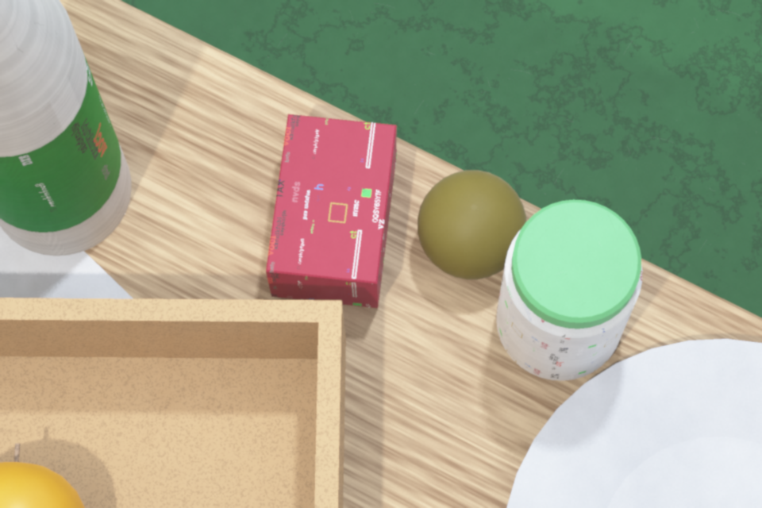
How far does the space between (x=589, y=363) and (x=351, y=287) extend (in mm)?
126

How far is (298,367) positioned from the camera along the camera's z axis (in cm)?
97.7

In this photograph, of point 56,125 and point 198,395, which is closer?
point 56,125

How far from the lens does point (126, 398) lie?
3.193 feet

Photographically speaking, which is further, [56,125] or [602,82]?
[602,82]

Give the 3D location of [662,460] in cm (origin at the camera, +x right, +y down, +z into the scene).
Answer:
(14.4, 10.6, 96.0)

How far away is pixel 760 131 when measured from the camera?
6.052 ft

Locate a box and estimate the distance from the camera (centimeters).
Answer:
[332,210], 95.7 centimeters

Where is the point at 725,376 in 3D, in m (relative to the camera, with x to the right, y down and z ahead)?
(0.177, 0.063, 0.963)

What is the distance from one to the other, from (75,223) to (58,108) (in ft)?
0.43

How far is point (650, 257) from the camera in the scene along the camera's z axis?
71.13 inches

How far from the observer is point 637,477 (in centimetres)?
95.7

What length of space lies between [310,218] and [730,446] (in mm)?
244

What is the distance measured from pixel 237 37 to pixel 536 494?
40.12 inches

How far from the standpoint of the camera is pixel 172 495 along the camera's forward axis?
37.71 inches

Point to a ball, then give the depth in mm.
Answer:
[470, 224], 945 mm

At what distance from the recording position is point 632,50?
1.87 m

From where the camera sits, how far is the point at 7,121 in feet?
2.69

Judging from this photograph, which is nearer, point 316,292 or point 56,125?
point 56,125
